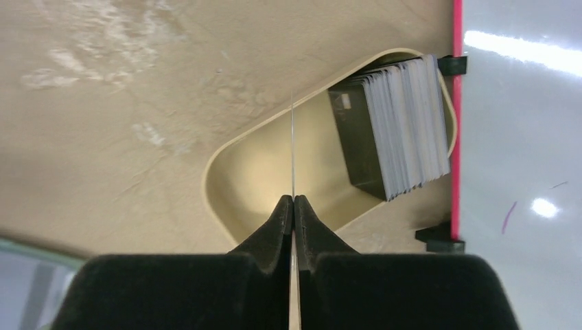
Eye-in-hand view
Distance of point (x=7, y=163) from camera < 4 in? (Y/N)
N

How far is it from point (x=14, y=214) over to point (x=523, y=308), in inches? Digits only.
16.5

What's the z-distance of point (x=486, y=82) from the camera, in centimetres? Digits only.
22.6

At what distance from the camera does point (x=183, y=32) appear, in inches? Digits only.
8.5

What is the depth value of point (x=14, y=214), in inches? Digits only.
9.0

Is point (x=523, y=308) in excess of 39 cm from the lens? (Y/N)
N

